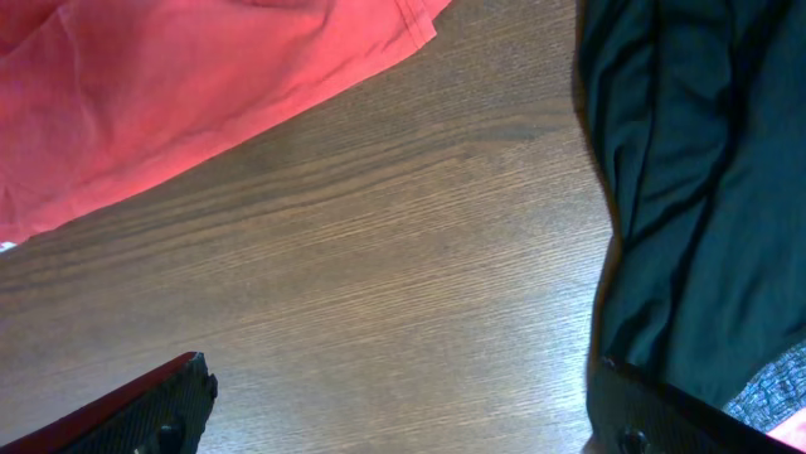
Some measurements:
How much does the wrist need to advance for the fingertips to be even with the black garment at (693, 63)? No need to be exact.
The black garment at (693, 63) is 18 centimetres ahead.
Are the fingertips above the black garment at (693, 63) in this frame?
No.
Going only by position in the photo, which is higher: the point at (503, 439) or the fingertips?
The fingertips are higher in the photo.
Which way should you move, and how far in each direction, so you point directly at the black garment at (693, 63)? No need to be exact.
Roughly 17 centimetres right and 6 centimetres up.
